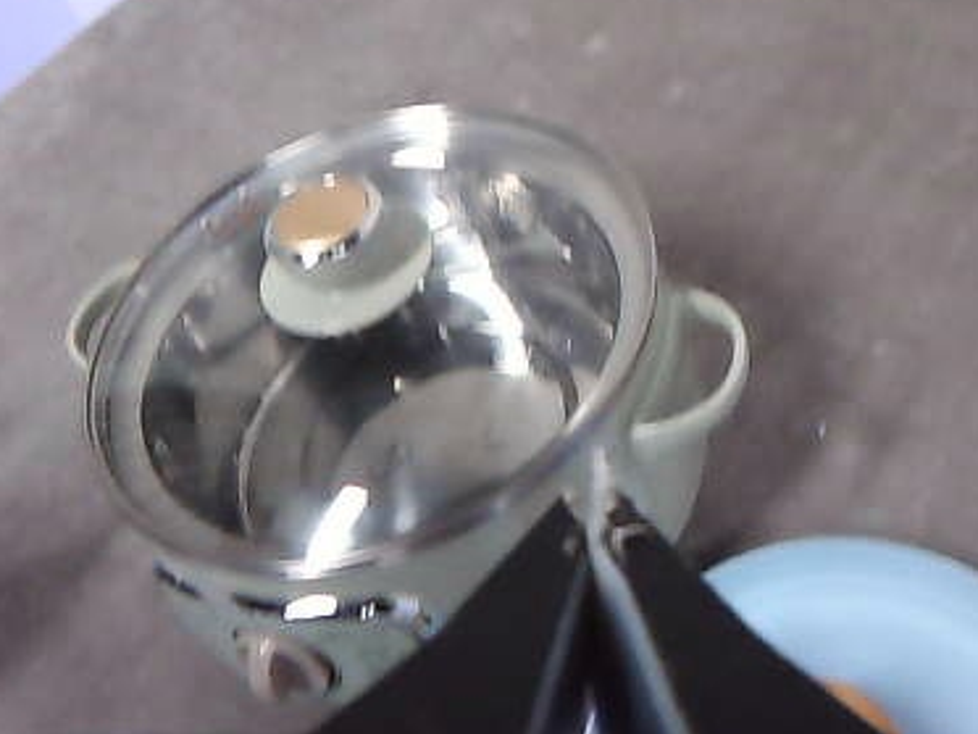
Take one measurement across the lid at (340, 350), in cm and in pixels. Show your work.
Physical size ≈ 23.9 cm
Opposite edges: (98, 448), (647, 228)
Size in pixels = √((647 - 98)² + (448 - 228)²) = 591 px
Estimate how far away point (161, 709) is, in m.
0.540
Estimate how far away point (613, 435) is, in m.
0.433
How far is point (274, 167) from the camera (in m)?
0.518
